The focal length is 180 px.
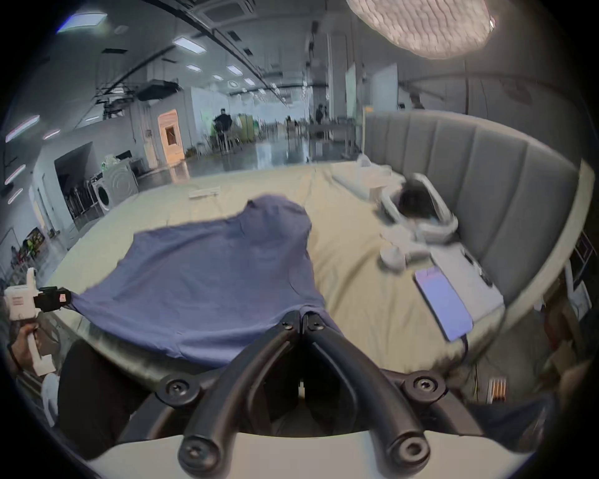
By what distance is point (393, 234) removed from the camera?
424 millimetres

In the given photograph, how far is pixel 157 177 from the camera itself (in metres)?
3.941

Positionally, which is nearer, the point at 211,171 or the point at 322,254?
the point at 322,254

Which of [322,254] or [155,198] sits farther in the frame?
[155,198]

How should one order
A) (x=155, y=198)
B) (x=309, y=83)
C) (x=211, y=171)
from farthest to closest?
(x=309, y=83) > (x=211, y=171) > (x=155, y=198)

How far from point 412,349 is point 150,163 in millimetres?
8727

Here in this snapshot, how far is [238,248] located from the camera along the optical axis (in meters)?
0.421

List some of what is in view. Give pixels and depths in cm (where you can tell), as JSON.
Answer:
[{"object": "grey padded headboard", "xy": [486, 181]}, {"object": "phone", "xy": [443, 303], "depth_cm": 25.1}]

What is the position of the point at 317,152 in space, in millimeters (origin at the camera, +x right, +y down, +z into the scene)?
(383, -1886, 3555)

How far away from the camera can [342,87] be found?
414.2 centimetres

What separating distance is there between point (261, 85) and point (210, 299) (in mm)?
7563

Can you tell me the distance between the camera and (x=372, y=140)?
860mm

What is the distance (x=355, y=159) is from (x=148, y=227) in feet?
11.532

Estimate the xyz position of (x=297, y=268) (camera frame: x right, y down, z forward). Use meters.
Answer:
(-0.005, 0.057, 0.356)

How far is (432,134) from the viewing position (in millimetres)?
412

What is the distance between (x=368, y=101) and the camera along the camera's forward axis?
2.738 meters

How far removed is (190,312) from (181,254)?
0.200 metres

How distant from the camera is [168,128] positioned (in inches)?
192.79
